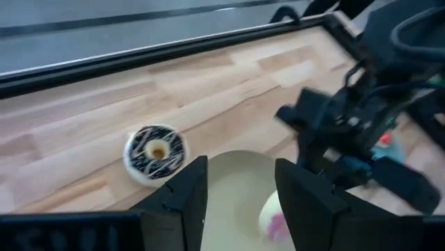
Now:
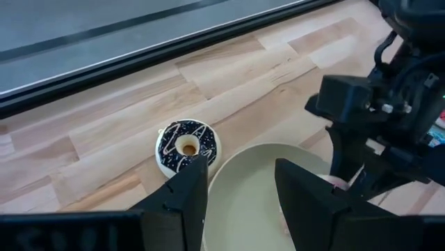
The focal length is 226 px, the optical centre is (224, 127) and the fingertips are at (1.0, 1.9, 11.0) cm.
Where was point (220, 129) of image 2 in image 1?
[189, 135]
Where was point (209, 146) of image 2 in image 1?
[178, 151]
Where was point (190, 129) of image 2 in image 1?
[160, 134]
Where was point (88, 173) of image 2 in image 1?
[51, 173]
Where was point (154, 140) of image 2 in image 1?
[122, 143]
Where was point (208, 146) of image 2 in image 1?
[178, 151]
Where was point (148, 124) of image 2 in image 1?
[117, 127]
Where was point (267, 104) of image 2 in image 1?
[234, 116]
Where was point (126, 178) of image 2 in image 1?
[91, 179]
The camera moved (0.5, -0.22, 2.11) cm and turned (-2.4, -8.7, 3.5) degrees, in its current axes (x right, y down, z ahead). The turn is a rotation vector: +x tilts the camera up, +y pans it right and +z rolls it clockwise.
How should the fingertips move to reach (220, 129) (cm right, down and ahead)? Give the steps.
Same point in image 1: (189, 135)
Lens distortion: small
With the camera's turn undone = (189, 135) rotated by (2.4, 8.7, -3.5) degrees = (224, 127)
Shift in x = 224 - 220 = 4 px, too small to triangulate
Depth ≈ 32.5 cm
Right of the camera = (x - centre x) * depth / focal length = (220 - 224) * 32.5 / 226 = -0.6 cm
Down from the camera = (y - centre y) * depth / focal length = (129 - 127) * 32.5 / 226 = 0.3 cm
Offset = (right, down, depth) - fingertips = (-0.6, 0.3, 32.5) - (1.0, 1.9, 11.0) = (-1.6, -1.6, 21.5) cm
If I closed now, would that point be between the fingertips? no
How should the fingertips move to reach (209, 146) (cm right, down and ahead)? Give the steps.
Same point in image 1: (178, 151)
Lens distortion: small
With the camera's turn undone = (178, 151) rotated by (2.4, 8.7, -3.5) degrees = (214, 143)
Shift in x = 214 - 209 = 5 px, too small to triangulate
Depth ≈ 27.7 cm
Right of the camera = (x - centre x) * depth / focal length = (209 - 224) * 27.7 / 226 = -1.8 cm
Down from the camera = (y - centre y) * depth / focal length = (146 - 127) * 27.7 / 226 = 2.3 cm
Offset = (right, down, depth) - fingertips = (-1.8, 2.3, 27.7) - (1.0, 1.9, 11.0) = (-2.8, 0.4, 16.7) cm
If I closed now, would that point be between the fingertips? no
